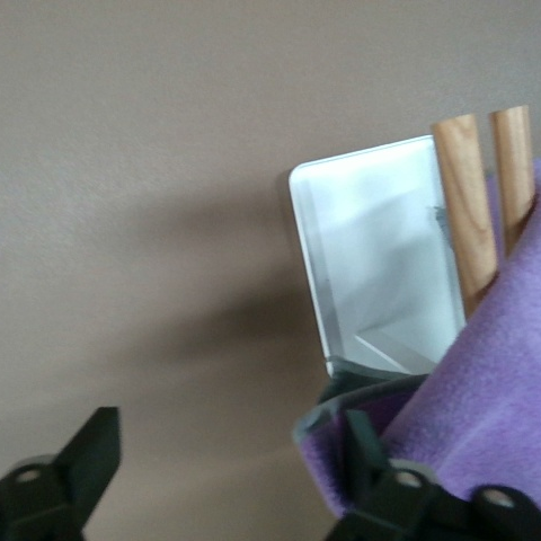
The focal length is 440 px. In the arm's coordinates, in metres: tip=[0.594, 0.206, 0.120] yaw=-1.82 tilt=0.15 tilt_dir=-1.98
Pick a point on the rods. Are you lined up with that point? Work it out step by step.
Rods: pixel (464, 203)
Spot straight below the gripper: (216, 348)
Error right in the picture ≈ 0.088 m
Error up in the picture ≈ 0.086 m
Picture right, in the arm's axes = (cos(yaw), sin(yaw)) = (cos(-1.82), sin(-1.82)) = (-0.247, -0.969)
Picture up, in the arm's axes = (-sin(yaw), cos(yaw)) = (0.969, -0.247)
Move = error right * picture right + error up * picture up = 0.088 * (-0.247, -0.969) + 0.086 * (0.969, -0.247) = (0.062, -0.107) m
Target = tip + move = (0.594, 0.206) + (0.062, -0.107) = (0.656, 0.099) m
Length of the move = sqrt(0.062^2 + (-0.107)^2) = 0.124 m
Lined up (within 0.02 m)? 0.124 >= 0.02, so no
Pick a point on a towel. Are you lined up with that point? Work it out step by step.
Towel: pixel (528, 382)
Spot straight below the gripper: (216, 348)
Error right in the picture ≈ 0.102 m
Error up in the picture ≈ 0.023 m (measured in the arm's xy plane; from this camera angle, the point appears below the landing spot)
Picture right, in the arm's axes = (cos(yaw), sin(yaw)) = (cos(-1.82), sin(-1.82)) = (-0.247, -0.969)
Picture up, in the arm's axes = (-sin(yaw), cos(yaw)) = (0.969, -0.247)
Move = error right * picture right + error up * picture up = 0.102 * (-0.247, -0.969) + 0.023 * (0.969, -0.247) = (-0.003, -0.105) m
Target = tip + move = (0.594, 0.206) + (-0.003, -0.105) = (0.591, 0.101) m
Length of the move = sqrt((-0.003)^2 + (-0.105)^2) = 0.105 m
Lined up (within 0.02 m)? 0.105 >= 0.02, so no
